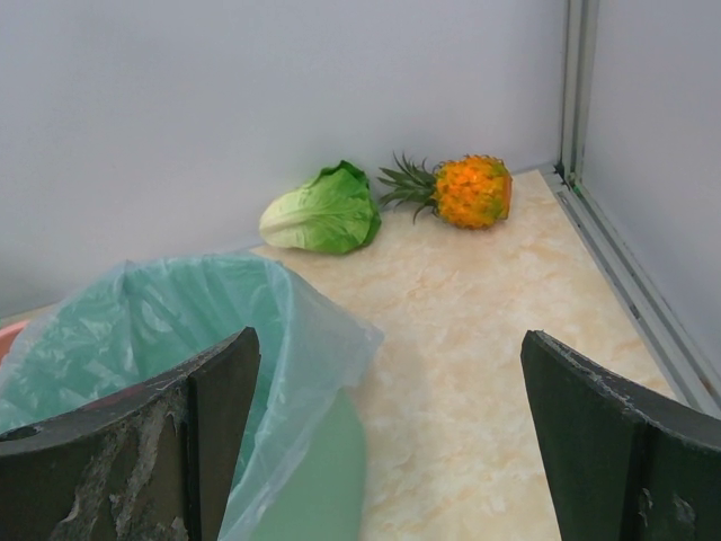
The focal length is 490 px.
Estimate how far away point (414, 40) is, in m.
0.622
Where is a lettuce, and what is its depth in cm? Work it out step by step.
Position in the image: (320, 219)
Opposite edges: (261, 237), (371, 197)
Size in the image = sqrt((371 - 261)**2 + (237 - 197)**2) = 117 px
Real size ~ 17.3 cm
Distance = focal length * real size / size in the image = 490 * 17.3 / 117 = 72.5 cm
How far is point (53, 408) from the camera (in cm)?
35.6
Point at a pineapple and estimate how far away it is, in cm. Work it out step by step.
Position in the image: (463, 191)
Opposite edges: (445, 221), (446, 162)
Size in the image = sqrt((446 - 445)**2 + (221 - 162)**2) = 59 px
Real size ~ 8.0 cm
Distance = focal length * real size / size in the image = 490 * 8.0 / 59 = 66.4 cm
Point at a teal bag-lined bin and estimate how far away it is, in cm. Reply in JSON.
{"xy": [165, 307], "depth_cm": 41.0}
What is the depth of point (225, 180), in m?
0.714
